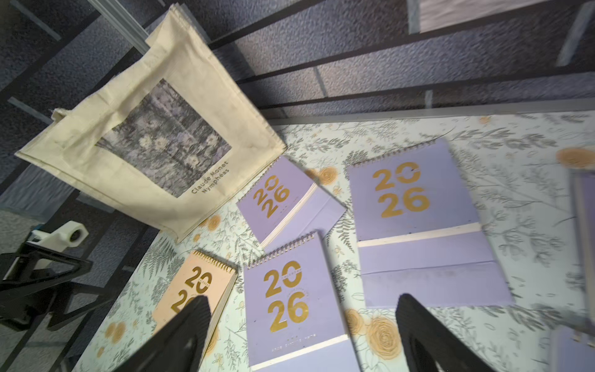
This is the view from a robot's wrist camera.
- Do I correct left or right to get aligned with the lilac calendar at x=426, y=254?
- right
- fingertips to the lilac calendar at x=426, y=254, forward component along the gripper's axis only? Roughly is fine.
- 14 cm
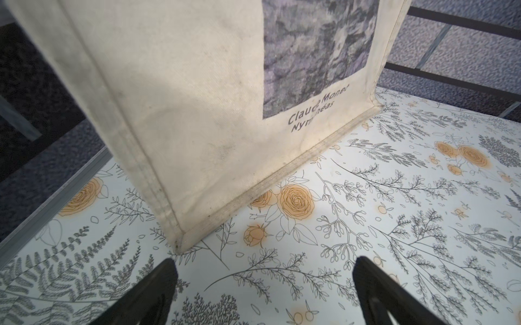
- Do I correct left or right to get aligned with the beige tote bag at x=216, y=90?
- left
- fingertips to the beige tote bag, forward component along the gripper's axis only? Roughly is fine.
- 5 cm
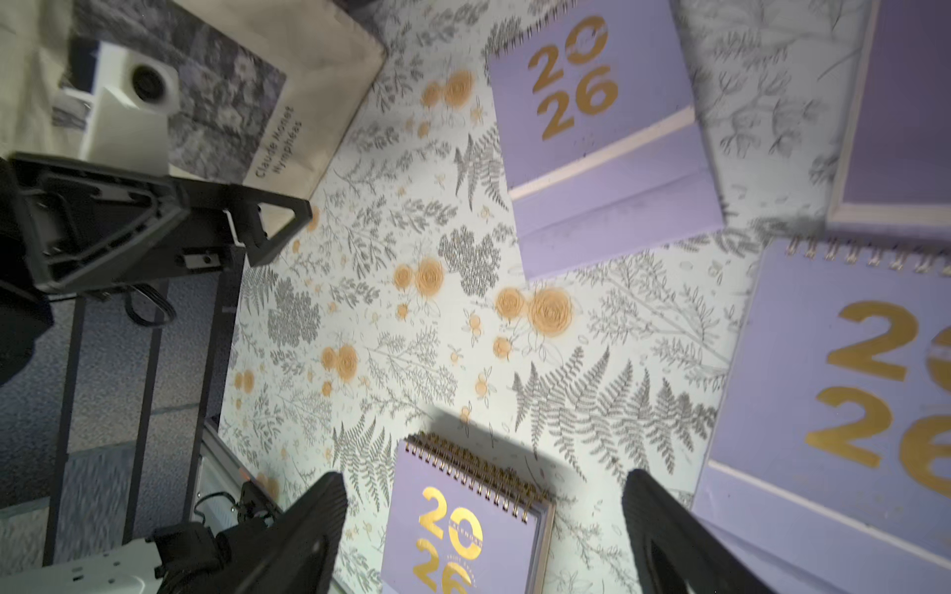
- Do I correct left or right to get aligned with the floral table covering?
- left
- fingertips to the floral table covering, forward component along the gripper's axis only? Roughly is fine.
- 28 cm
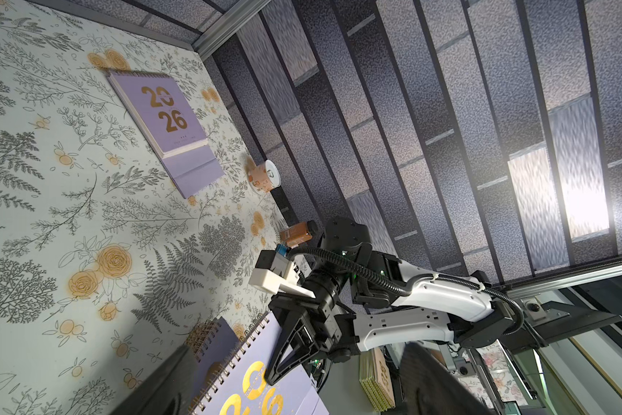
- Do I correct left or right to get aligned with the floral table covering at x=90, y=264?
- left
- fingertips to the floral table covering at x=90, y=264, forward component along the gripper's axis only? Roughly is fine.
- 17 cm
